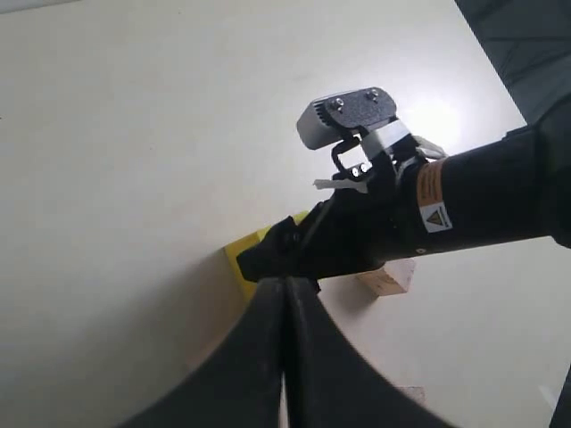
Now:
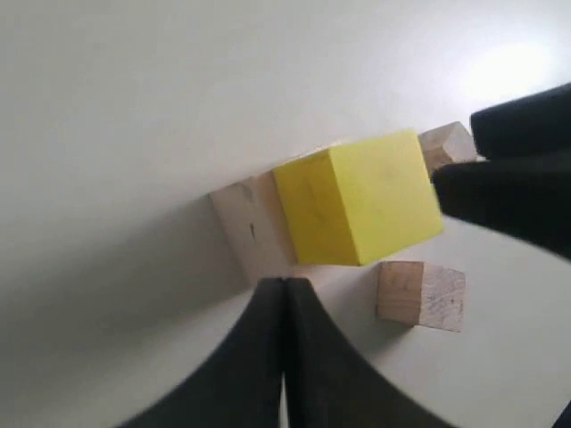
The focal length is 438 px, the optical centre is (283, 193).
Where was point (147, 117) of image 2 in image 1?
[120, 302]
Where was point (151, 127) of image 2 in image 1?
[125, 312]
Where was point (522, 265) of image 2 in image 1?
[467, 353]
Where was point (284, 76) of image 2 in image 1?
[239, 230]
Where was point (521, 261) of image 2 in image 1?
[466, 350]
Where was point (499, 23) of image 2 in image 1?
hidden
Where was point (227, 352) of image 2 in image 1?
on the gripper
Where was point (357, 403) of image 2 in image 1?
on the gripper
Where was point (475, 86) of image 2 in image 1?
hidden
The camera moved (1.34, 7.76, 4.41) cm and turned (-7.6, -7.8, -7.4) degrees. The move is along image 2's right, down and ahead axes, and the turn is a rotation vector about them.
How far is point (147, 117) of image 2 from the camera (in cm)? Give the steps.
Match in image 1: (120, 302)
Lens distortion: small
With the camera's turn undone = (120, 302) rotated by (7.6, 7.8, 7.4) degrees = (179, 222)
Disparity in y = 222 - 117 = 105 px
Pixels from centre = 222 - 193 = 29 px
Depth = (focal length * move down - pixels from centre * move ahead) / disparity = (438 * 7.76 - 29 * 4.41) / 105 = (3398.88 - 127.89) / 105 = 3270.99 / 105 = 31.2 cm
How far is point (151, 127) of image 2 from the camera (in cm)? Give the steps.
Match in image 1: (125, 312)
Lens distortion: small
With the camera's turn undone = (125, 312) rotated by (7.6, 7.8, 7.4) degrees = (183, 232)
Disparity in y = 232 - 127 = 105 px
Pixels from centre = 232 - 193 = 39 px
Depth = (focal length * move down - pixels from centre * move ahead) / disparity = (438 * 7.76 - 39 * 4.41) / 105 = (3398.88 - 171.99) / 105 = 3226.89 / 105 = 30.7 cm
